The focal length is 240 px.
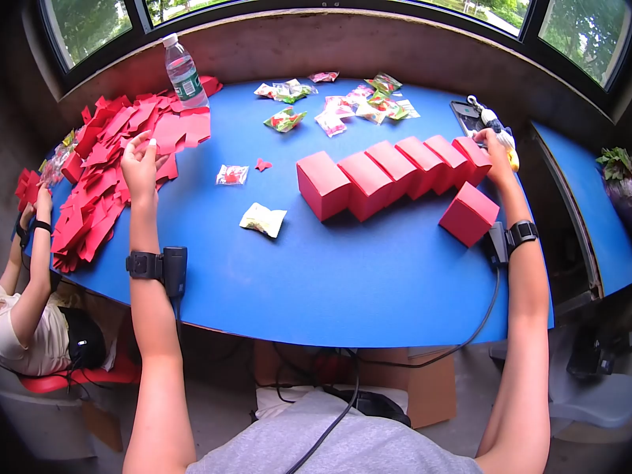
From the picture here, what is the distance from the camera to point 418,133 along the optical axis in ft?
1.44

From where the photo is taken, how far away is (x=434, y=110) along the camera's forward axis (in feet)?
1.53

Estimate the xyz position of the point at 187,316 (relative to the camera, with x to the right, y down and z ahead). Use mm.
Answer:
(-189, 118, 309)

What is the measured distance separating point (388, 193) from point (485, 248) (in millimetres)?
193

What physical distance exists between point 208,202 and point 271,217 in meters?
0.13

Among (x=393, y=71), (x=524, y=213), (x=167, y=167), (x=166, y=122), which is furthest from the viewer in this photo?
(x=393, y=71)

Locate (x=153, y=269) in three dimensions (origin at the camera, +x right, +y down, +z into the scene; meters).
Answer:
(-0.229, 0.047, 0.285)

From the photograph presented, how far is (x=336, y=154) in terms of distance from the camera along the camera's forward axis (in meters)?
0.42

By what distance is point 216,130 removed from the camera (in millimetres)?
466

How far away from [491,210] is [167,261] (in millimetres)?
460

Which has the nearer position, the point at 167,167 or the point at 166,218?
the point at 166,218

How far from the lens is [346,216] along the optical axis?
0.36 m

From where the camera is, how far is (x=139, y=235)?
271 mm

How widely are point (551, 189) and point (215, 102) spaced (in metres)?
1.74

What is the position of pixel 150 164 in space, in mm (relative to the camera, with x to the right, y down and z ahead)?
(-248, -104, 291)

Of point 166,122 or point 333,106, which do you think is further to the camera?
point 333,106

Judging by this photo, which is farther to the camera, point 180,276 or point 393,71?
point 393,71

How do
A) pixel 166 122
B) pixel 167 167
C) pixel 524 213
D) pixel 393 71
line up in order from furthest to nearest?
pixel 393 71, pixel 167 167, pixel 166 122, pixel 524 213

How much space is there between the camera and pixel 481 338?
0.886 ft

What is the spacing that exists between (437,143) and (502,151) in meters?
0.15

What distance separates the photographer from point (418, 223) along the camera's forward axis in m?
0.35

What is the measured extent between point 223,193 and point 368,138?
0.29 meters

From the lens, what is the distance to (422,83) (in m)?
0.52
